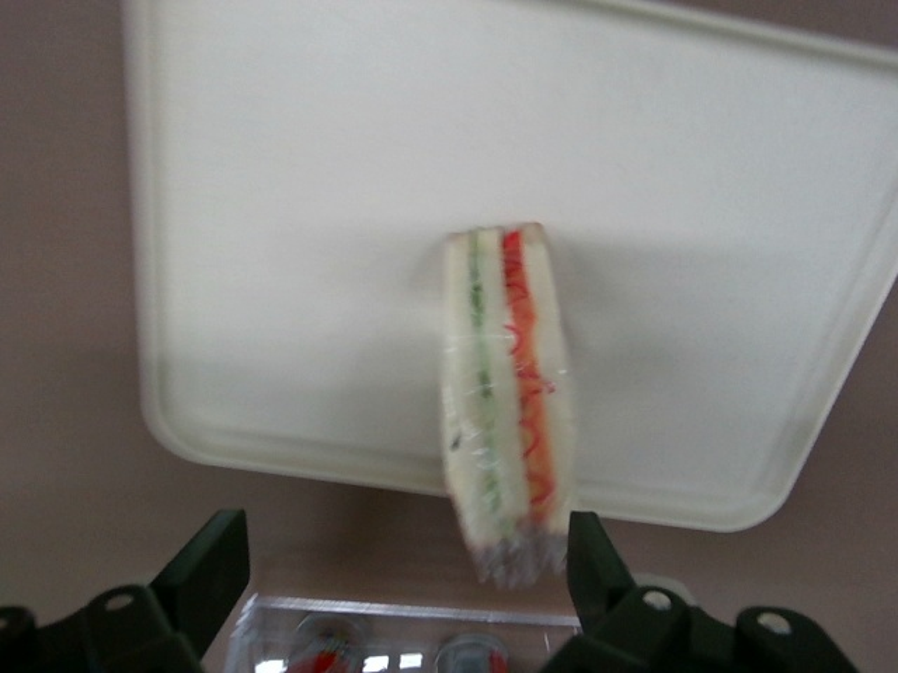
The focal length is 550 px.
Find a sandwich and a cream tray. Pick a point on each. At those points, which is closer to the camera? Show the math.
Sandwich: pixel (505, 393), depth ≈ 22.0 cm
Cream tray: pixel (281, 211), depth ≈ 27.1 cm
Comparison: 22.0 < 27.1
Closer: sandwich
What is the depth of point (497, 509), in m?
0.208
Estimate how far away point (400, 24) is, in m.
0.240
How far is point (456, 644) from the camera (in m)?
0.383
